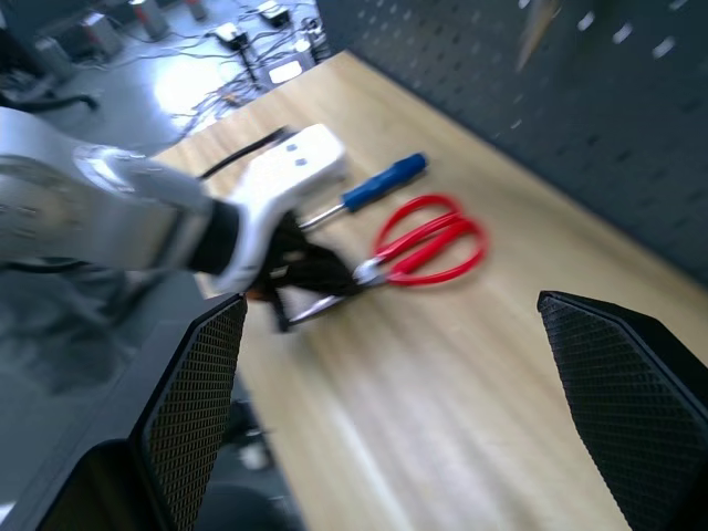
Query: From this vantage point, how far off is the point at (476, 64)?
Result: 14.3 in.
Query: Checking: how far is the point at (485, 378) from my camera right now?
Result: 11.2 in.
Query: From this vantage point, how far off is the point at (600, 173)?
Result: 12.2 in.
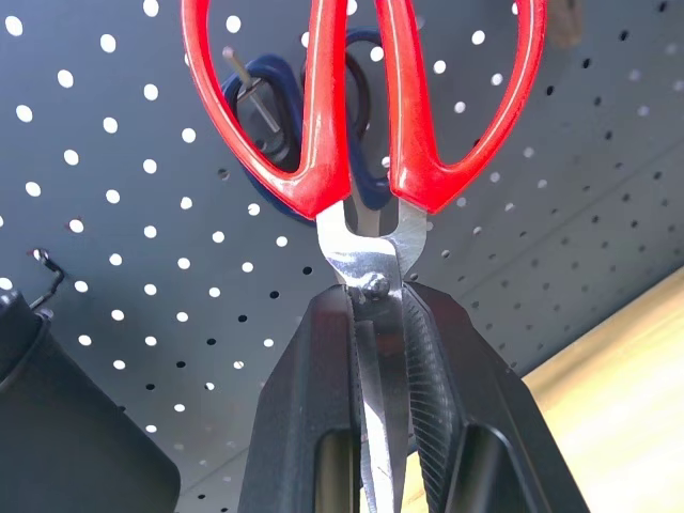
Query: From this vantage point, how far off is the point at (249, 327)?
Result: 9.7 in.
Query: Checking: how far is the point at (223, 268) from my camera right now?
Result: 8.8 in.
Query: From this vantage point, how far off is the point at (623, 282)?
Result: 12.1 in.
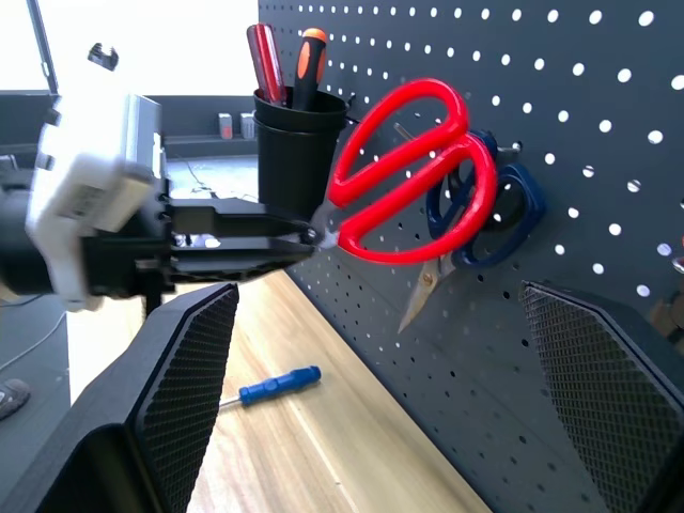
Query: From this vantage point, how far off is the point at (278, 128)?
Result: 13.1 in.
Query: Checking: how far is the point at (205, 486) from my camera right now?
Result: 13.4 in.
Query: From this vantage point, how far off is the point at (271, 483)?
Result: 13.7 in.
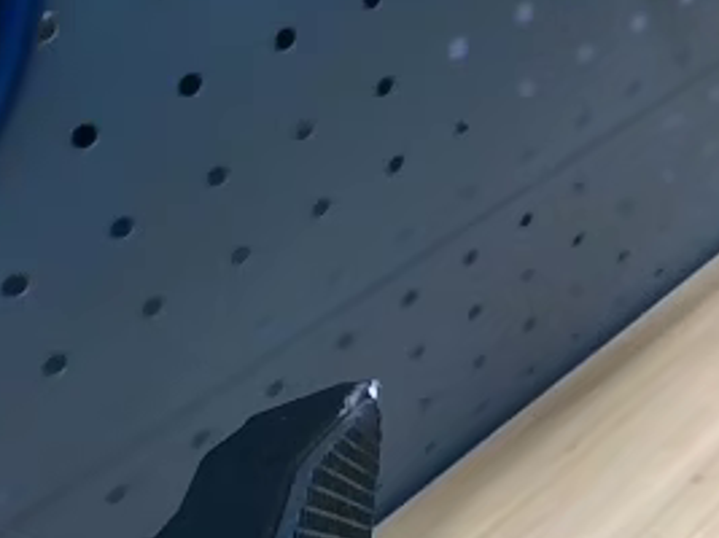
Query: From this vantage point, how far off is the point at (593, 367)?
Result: 15.8 in.
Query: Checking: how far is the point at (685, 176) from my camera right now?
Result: 15.4 in.
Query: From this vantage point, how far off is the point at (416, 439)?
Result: 14.3 in.
